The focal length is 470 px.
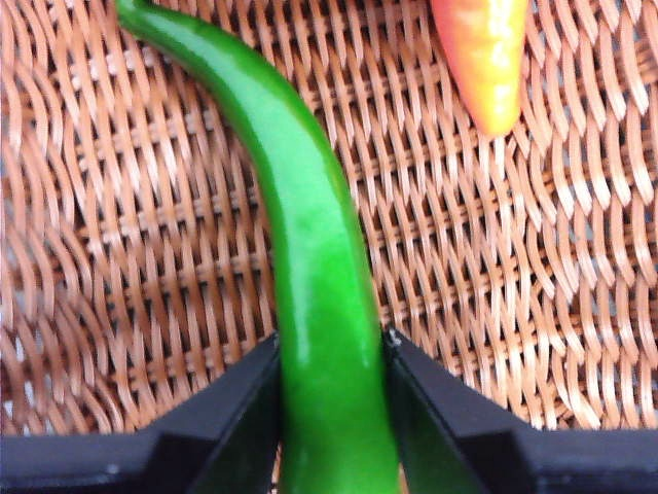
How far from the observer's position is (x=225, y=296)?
14.8 centimetres

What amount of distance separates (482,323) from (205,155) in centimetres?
10.3

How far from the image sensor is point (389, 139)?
150mm

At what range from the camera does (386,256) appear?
0.150m

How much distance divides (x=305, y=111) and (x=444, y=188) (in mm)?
54

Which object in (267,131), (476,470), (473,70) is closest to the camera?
(476,470)

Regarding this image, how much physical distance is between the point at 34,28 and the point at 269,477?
146 mm

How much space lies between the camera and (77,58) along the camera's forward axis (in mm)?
144

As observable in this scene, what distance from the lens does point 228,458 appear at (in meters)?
0.083

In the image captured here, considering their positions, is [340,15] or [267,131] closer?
[267,131]

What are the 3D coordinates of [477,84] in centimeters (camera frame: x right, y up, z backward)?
(4.2, 4.8, -13.9)

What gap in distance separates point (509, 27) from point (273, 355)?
0.109m

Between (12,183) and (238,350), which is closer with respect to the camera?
(238,350)

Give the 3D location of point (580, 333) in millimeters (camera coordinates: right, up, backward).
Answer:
(80, -28, -154)

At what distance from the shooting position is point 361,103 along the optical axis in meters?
0.148

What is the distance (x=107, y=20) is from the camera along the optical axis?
0.473ft

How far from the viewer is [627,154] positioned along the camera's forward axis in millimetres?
150

